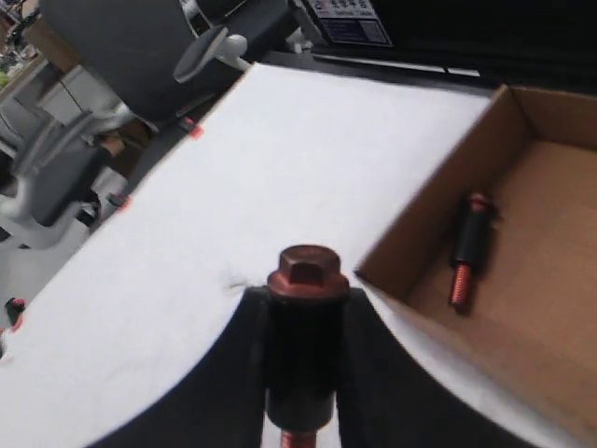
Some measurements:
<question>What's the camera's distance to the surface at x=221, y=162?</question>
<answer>Close to 21.2 in.</answer>
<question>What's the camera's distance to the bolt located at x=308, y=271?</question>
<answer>Close to 4.0 in.</answer>
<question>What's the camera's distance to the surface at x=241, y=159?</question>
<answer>Close to 20.4 in.</answer>
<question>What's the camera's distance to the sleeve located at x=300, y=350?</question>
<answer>Close to 4.0 in.</answer>
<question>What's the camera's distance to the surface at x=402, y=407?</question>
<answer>Close to 2.6 in.</answer>
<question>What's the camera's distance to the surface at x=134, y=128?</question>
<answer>Close to 83.0 in.</answer>
